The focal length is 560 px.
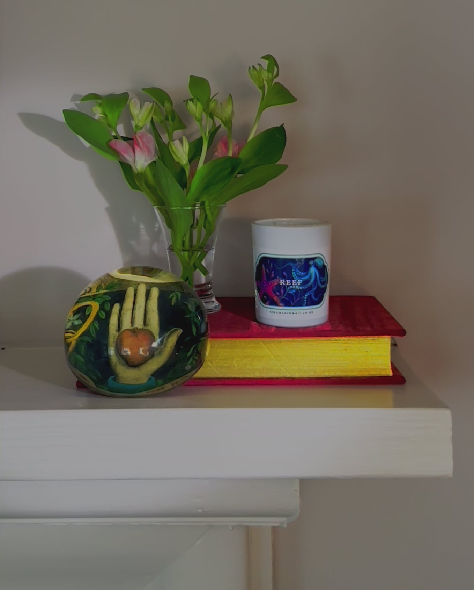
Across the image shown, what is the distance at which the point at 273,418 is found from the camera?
0.40 meters

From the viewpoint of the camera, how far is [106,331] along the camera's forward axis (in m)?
0.41

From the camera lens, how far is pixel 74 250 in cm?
59

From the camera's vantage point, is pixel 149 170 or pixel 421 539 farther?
pixel 421 539

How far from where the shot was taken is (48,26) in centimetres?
56

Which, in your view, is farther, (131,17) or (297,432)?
(131,17)

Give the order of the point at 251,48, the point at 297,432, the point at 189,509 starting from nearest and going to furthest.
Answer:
the point at 297,432 < the point at 189,509 < the point at 251,48

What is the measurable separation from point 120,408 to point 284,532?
0.32m

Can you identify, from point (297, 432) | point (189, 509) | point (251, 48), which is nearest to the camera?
point (297, 432)

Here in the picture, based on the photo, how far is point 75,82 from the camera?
0.56 metres

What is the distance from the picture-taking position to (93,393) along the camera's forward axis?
44 centimetres

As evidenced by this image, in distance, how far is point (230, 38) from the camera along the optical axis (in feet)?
1.82

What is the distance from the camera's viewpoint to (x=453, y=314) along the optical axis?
0.58 metres

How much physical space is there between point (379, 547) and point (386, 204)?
376 millimetres

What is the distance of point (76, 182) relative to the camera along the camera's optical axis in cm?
58

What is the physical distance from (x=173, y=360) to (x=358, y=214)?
0.27 metres

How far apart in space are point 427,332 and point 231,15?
38cm

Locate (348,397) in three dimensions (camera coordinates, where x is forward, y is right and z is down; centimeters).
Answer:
(42, 8, 8)

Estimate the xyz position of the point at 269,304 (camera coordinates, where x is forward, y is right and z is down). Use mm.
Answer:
(466, 27, 8)

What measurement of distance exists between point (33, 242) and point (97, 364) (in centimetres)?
24

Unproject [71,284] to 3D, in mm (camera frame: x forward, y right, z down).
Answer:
(599, -178, -11)

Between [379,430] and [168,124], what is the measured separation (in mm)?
341

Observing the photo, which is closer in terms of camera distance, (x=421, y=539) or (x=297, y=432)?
(x=297, y=432)
